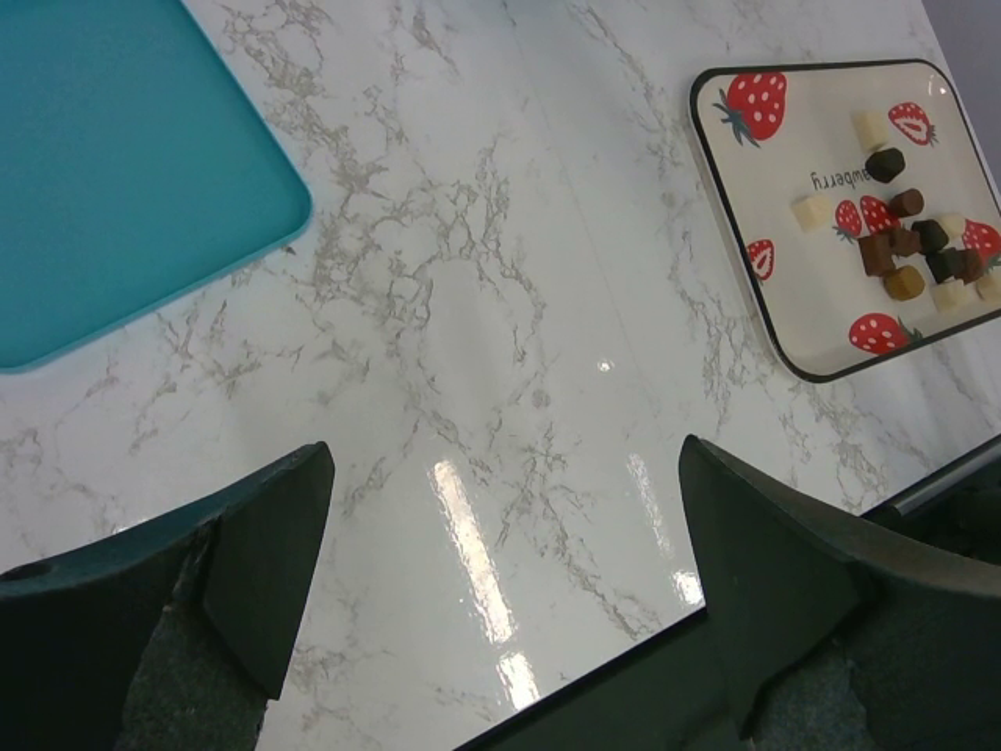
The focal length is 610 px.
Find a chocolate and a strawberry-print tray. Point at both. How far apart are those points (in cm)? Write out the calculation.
Chocolate: pixel (884, 165), depth ≈ 55.2 cm
Strawberry-print tray: pixel (773, 125), depth ≈ 52.3 cm
Offset in the image plane ≈ 11.7 cm
Depth offset = 55.2 - 52.3 = 2.9 cm
Straight-line distance = √(offset in the image plane² + depth offset²) = √(11.7² + 2.9²) = 12.1 cm
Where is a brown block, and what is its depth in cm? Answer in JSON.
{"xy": [904, 282], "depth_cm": 52.1}
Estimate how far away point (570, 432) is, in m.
0.40
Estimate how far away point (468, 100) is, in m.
0.42
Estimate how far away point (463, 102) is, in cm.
41.5
